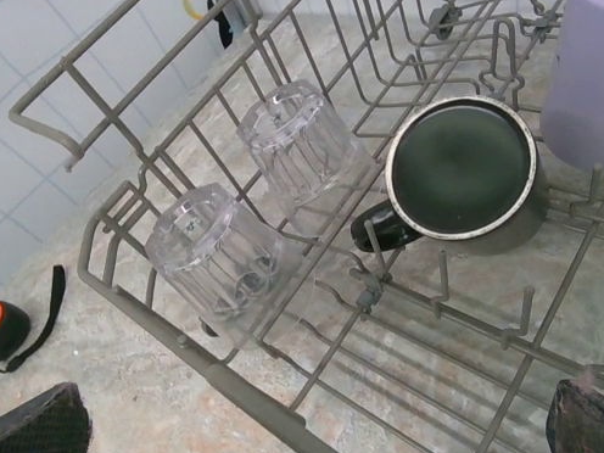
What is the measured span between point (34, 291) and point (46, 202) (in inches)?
5.76

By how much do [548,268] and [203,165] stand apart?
0.37 m

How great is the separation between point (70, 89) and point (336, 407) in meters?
0.52

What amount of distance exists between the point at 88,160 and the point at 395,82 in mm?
418

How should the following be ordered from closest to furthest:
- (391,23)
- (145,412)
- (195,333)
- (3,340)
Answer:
(145,412)
(195,333)
(3,340)
(391,23)

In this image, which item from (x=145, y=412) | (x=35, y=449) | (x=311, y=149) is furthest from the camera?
(x=145, y=412)

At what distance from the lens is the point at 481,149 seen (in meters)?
0.25

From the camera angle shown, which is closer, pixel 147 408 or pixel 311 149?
pixel 311 149

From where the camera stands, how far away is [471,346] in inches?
12.53

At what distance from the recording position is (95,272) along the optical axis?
0.51 meters

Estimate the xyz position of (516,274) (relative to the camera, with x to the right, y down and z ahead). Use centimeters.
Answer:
(15.3, 3.4, 33.5)

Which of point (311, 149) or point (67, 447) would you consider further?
point (311, 149)

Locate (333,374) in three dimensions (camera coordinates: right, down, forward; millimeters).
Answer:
(22, 107, 343)

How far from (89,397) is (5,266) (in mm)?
290

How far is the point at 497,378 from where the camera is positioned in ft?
0.98

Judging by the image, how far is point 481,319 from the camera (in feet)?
1.07

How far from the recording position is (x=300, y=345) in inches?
14.41

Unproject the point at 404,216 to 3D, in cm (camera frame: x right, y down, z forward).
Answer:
(5.7, -0.6, 26.4)

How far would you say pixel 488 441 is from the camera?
0.28m

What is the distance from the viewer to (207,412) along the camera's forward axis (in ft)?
1.18

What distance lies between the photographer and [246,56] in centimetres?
33.5

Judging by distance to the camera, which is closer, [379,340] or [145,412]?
[379,340]

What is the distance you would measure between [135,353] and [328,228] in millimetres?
204
